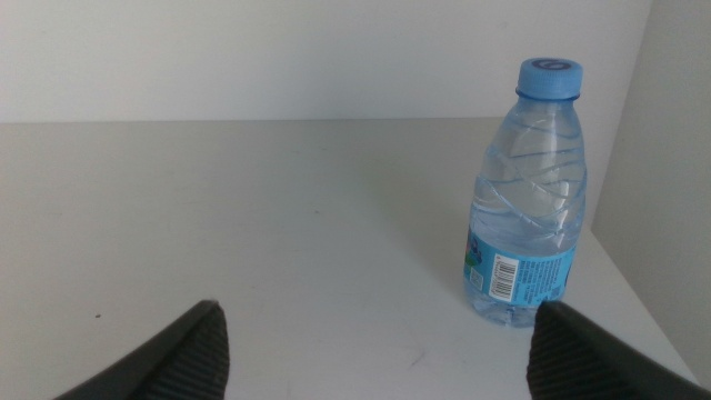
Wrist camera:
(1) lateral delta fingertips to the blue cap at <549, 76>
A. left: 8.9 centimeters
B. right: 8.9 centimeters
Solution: B. right: 8.9 centimeters
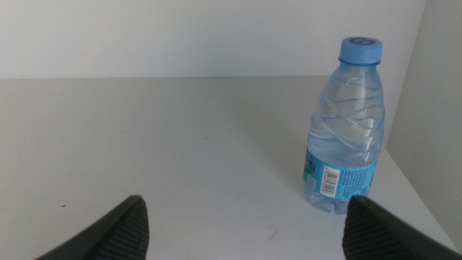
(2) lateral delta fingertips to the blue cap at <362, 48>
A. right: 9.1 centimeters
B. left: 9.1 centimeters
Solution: A. right: 9.1 centimeters
